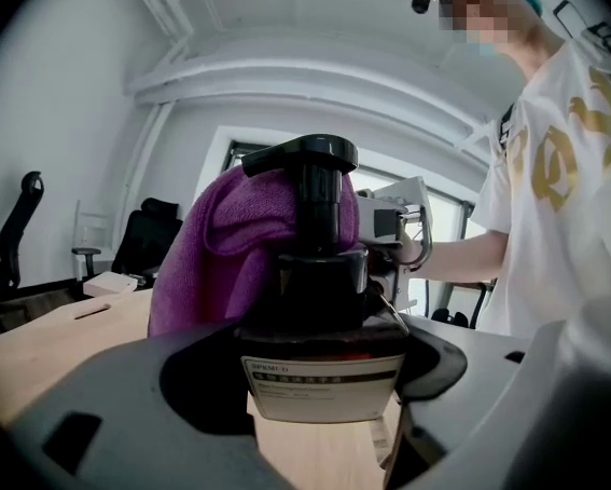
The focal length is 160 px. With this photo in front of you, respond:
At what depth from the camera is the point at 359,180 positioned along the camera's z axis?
139.8 cm

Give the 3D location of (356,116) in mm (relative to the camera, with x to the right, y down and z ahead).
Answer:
(381, -985, 1000)

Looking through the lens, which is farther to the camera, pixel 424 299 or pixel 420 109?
pixel 424 299

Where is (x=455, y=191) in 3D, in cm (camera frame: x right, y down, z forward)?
(142.1, -49.1, 115.0)

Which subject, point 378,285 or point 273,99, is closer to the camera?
point 378,285

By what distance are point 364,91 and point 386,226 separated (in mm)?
1136

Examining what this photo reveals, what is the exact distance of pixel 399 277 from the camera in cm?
15.1

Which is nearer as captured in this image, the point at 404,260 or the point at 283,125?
the point at 404,260

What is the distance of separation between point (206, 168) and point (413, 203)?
1.541 meters

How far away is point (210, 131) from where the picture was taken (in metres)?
1.123

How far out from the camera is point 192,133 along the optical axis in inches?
44.62

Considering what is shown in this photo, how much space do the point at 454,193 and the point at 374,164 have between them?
0.892 metres

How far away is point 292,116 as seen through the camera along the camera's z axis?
3.516 feet

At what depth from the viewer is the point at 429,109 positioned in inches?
26.20

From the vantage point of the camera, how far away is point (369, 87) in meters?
0.697

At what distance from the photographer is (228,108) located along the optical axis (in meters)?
1.096

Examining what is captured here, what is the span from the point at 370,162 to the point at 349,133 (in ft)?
1.071
